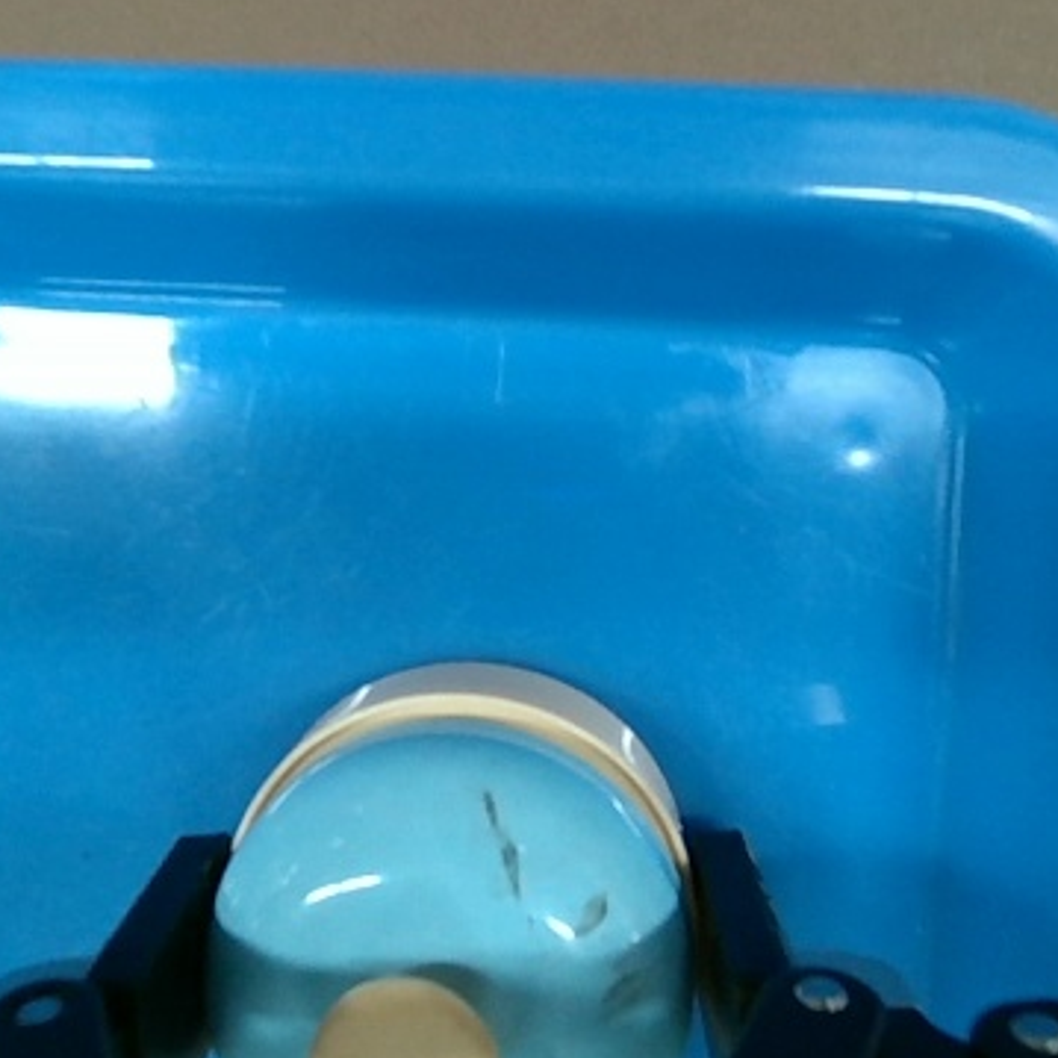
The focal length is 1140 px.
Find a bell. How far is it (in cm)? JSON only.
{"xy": [458, 932], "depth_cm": 12.1}
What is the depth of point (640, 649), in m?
0.158
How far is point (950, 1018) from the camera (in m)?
0.150
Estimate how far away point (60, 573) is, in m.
0.163
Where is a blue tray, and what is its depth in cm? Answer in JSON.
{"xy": [470, 399], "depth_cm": 15.8}
